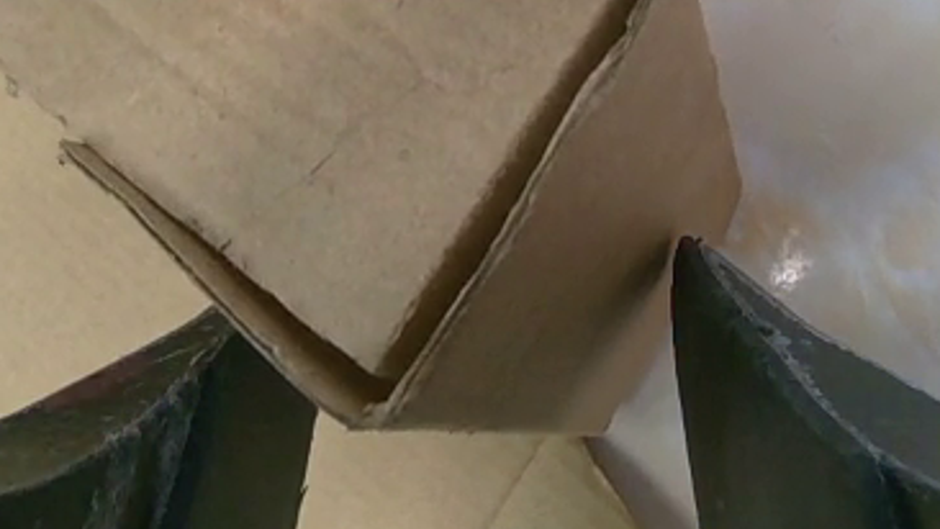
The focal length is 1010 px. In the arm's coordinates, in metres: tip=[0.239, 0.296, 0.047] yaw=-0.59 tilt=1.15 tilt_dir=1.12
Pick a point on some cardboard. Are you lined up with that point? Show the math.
Cardboard: at (391, 80)
Spot straight below the gripper: (501, 270)
Error right in the picture ≈ 0.007 m, after correcting for the viewing angle (in raw pixels, the point is left of the landing spot)
Error up in the picture ≈ 0.012 m
Picture right, in the arm's axes = (cos(yaw), sin(yaw)) = (cos(-0.59), sin(-0.59)) = (0.831, -0.556)
Picture up, in the arm's axes = (-sin(yaw), cos(yaw)) = (0.556, 0.831)
Move = error right * picture right + error up * picture up = 0.007 * (0.831, -0.556) + 0.012 * (0.556, 0.831) = (0.012, 0.006) m
Target = tip + move = (0.239, 0.296) + (0.012, 0.006) = (0.251, 0.302) m
Distance to move = sqrt(0.012^2 + 0.006^2) = 0.013 m
Lined up (within 0.02 m)? 0.013 < 0.02, so yes
